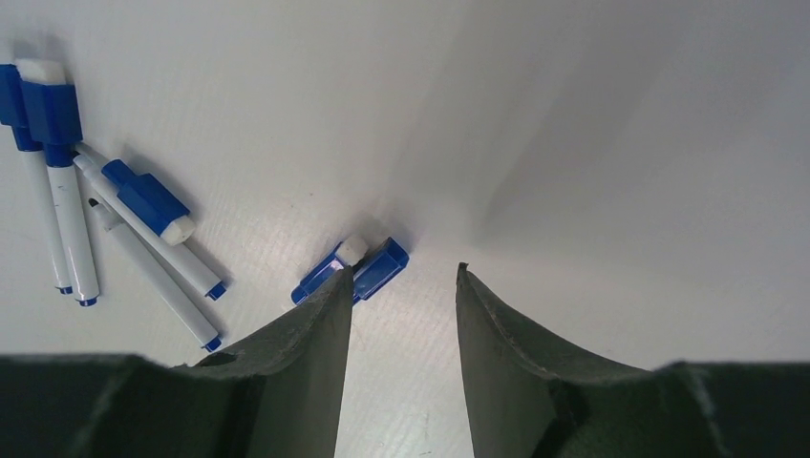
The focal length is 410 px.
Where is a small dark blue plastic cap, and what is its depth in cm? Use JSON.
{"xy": [218, 290], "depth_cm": 18.5}
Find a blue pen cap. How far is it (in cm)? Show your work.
Location: (144, 195)
Opposite edges: (110, 162), (171, 221)
Span in the image = sqrt((171 - 110)^2 + (221 - 162)^2) = 85 px
Physical span ≈ 3.4 cm
Depth = focal length * physical span / span in the image = 410 * 3.4 / 85 = 16.4 cm
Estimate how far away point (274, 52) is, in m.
0.148
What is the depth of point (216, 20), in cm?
14.7
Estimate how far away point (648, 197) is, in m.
0.145
